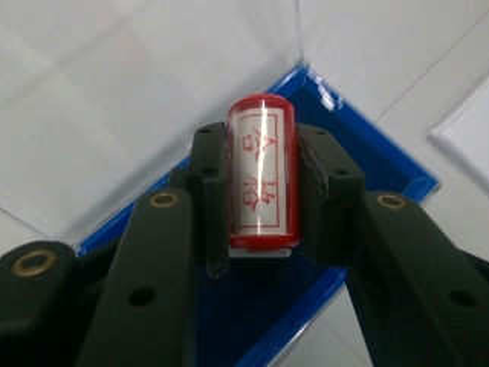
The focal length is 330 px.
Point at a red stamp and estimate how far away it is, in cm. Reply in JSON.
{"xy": [262, 173], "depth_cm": 10.0}
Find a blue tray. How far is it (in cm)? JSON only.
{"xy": [387, 164], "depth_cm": 14.6}
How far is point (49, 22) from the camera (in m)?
0.19
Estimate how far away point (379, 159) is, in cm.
14.7
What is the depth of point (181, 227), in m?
0.07
